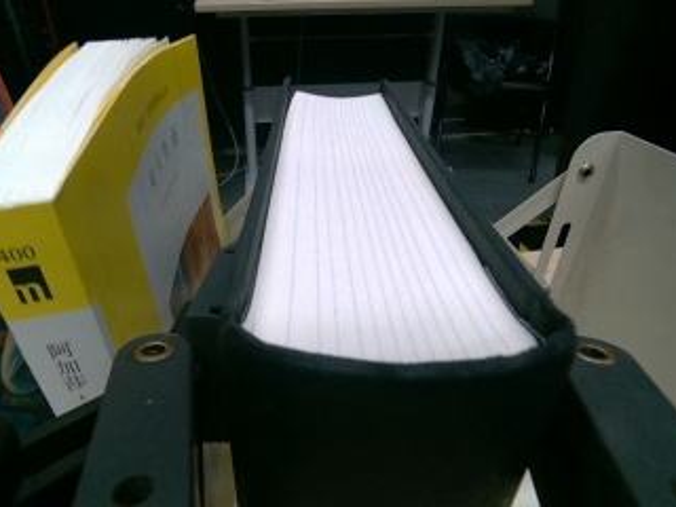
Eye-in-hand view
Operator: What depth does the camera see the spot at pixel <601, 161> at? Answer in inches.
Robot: About 9.9 in
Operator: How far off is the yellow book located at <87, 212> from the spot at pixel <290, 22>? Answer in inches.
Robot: About 74.3 in
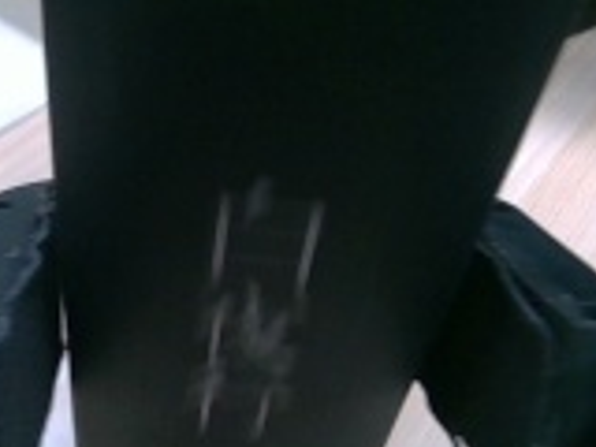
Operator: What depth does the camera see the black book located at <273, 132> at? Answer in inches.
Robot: About 2.3 in
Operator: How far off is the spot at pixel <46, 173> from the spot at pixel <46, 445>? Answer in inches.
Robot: About 3.9 in
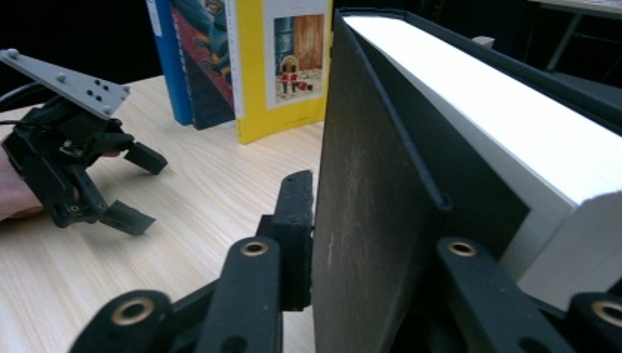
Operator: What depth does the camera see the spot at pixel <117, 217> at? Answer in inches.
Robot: About 10.9 in
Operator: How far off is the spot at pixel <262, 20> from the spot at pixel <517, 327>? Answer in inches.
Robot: About 15.4 in
